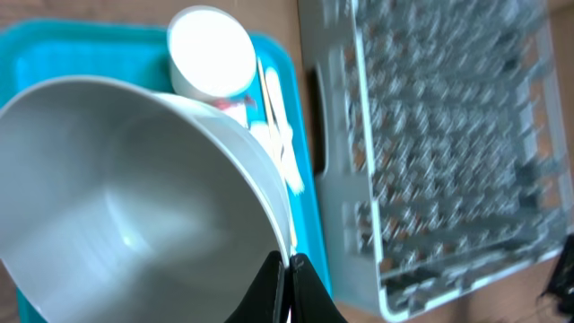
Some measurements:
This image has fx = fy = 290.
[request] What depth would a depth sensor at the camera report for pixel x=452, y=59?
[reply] That's 21.2 in.
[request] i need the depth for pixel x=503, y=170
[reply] Approximately 23.2 in.
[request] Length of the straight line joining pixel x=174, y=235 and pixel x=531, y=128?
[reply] It's about 28.0 in.
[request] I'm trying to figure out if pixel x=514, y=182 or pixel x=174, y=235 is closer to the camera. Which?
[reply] Pixel x=174, y=235, by the look of it.
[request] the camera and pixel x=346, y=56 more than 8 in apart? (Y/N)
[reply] Y
